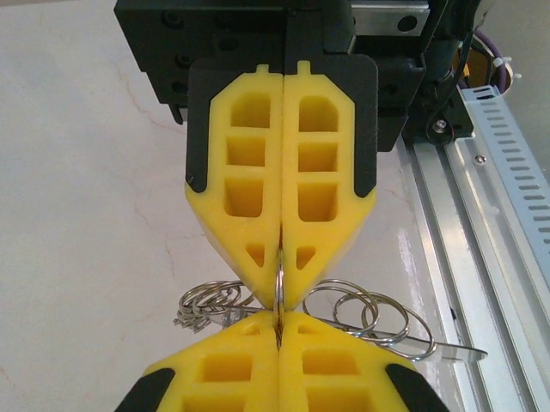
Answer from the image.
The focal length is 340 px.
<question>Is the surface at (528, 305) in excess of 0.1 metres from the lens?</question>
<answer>Yes.</answer>
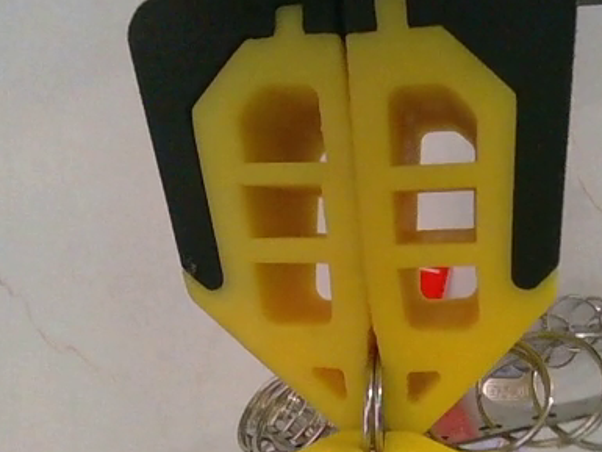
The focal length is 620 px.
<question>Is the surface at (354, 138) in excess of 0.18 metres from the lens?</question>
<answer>No.</answer>
